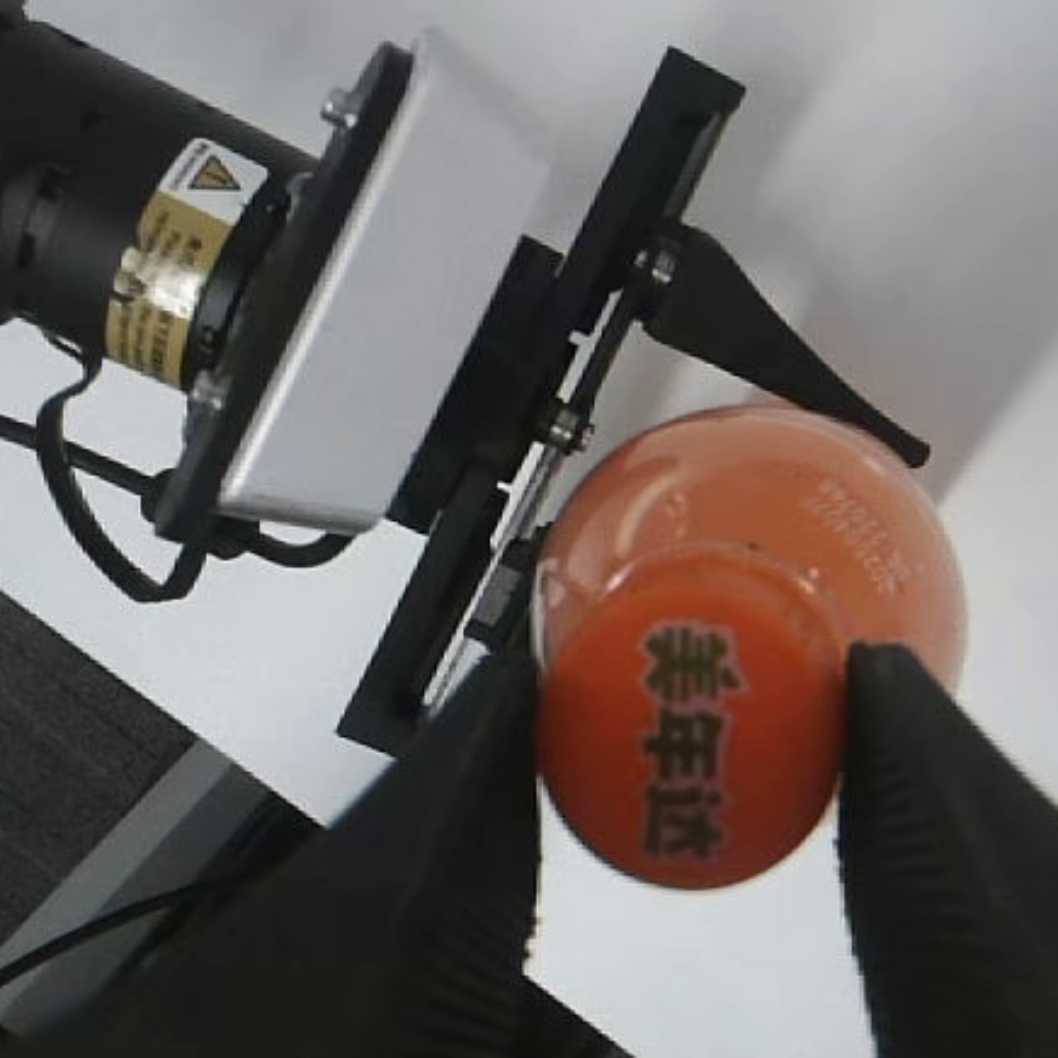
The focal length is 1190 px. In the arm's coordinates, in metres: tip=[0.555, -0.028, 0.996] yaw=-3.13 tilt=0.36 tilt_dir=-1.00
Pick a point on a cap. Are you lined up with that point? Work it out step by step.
Cap: at (690, 743)
Where the gripper would land: (695, 743)
Error right in the picture ≈ 0.002 m
Error up in the picture ≈ 0.004 m
Picture right, in the arm's axes = (cos(yaw), sin(yaw)) = (cos(-3.13), sin(-3.13)) = (-1.000, -0.012)
Picture up, in the arm's axes = (-sin(yaw), cos(yaw)) = (0.012, -1.000)
Move = error right · picture right + error up · picture up = 0.002 · (-1.000, -0.012) + 0.004 · (0.012, -1.000) = (-0.002, -0.004) m
New position = tip + move = (0.555, -0.028) + (-0.002, -0.004) = (0.553, -0.032) m
Length of the move = √((-0.002)² + (-0.004)²) = 0.004 m
Lined up (within 0.02 m)? 0.004 < 0.02, so yes
